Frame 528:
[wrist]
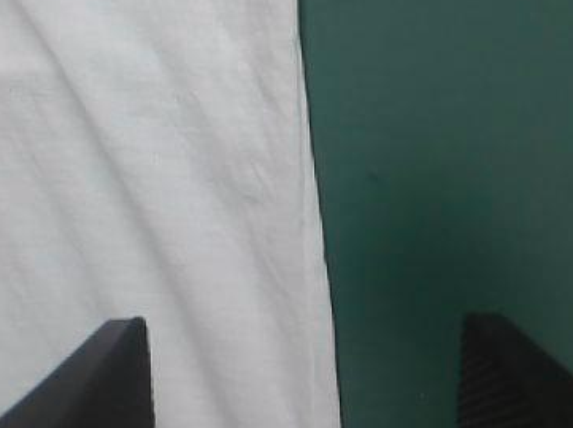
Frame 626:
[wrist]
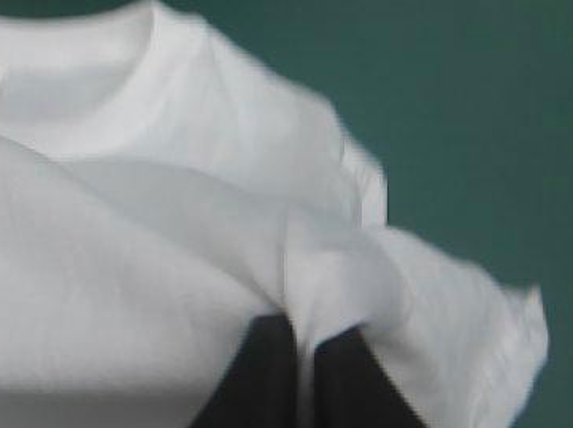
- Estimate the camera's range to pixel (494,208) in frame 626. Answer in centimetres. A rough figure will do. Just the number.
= 37
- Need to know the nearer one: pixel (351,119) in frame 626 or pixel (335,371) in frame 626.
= pixel (335,371) in frame 626
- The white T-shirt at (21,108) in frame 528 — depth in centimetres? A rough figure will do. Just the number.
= 30
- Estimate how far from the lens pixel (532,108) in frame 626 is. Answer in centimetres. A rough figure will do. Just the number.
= 38
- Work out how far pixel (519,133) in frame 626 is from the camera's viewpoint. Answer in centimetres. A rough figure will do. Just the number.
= 38
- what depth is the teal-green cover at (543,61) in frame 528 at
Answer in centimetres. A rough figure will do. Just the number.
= 27
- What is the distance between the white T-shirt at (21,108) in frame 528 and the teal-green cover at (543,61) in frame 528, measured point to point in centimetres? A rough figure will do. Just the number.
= 19
